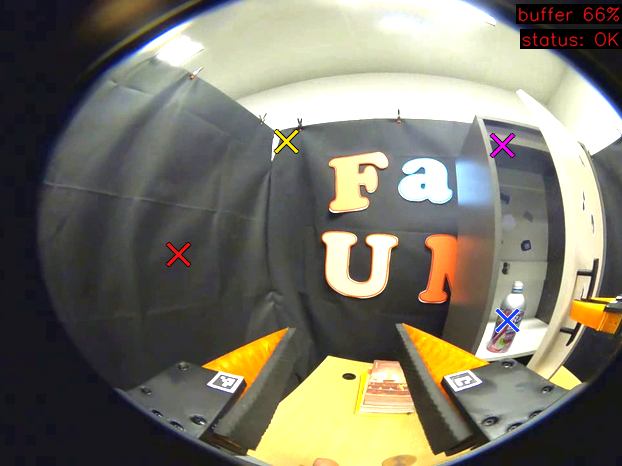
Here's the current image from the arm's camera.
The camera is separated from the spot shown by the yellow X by 37.6 in.
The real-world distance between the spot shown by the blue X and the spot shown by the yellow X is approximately 45.0 in.
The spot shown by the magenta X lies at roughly 11.2 in from the camera.
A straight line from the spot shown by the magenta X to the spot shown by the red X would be 36.0 in long.
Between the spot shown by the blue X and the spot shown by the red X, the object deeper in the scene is the spot shown by the red X.
